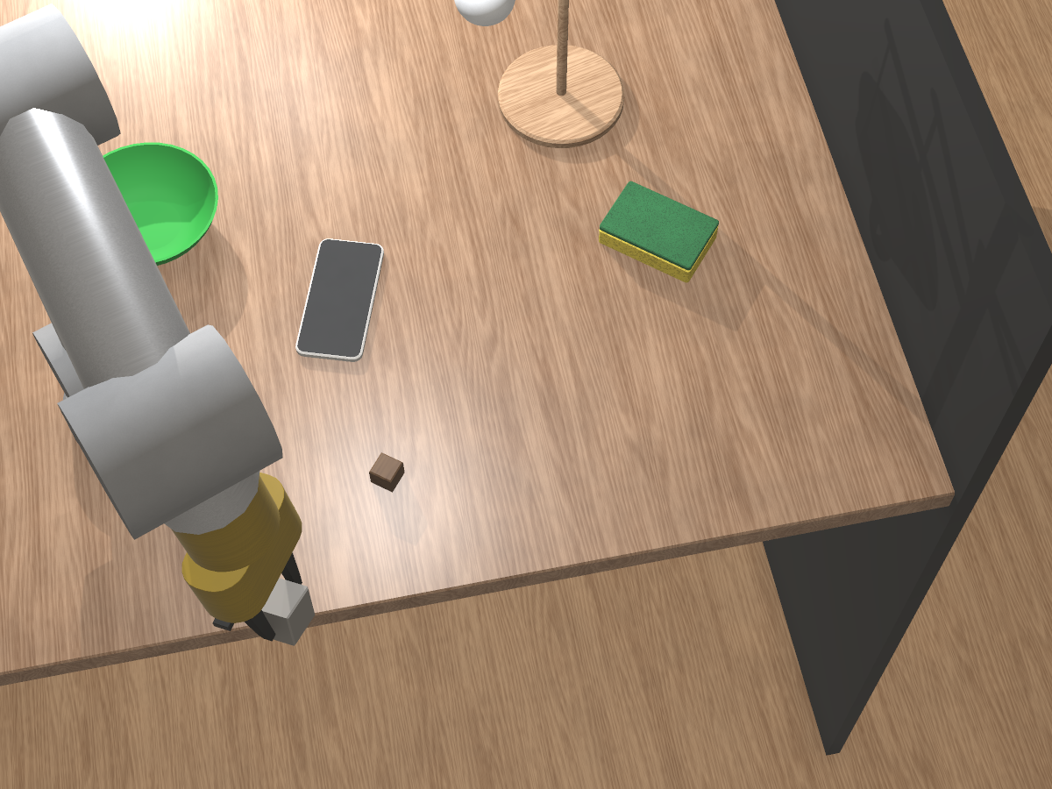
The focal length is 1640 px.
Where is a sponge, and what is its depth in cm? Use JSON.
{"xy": [658, 231], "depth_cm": 173.4}
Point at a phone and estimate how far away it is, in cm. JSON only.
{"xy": [340, 300], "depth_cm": 172.0}
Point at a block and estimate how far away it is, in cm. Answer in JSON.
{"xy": [387, 472], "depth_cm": 160.3}
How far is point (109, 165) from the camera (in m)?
1.773
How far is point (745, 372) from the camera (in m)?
1.685
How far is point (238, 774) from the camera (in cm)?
233.1
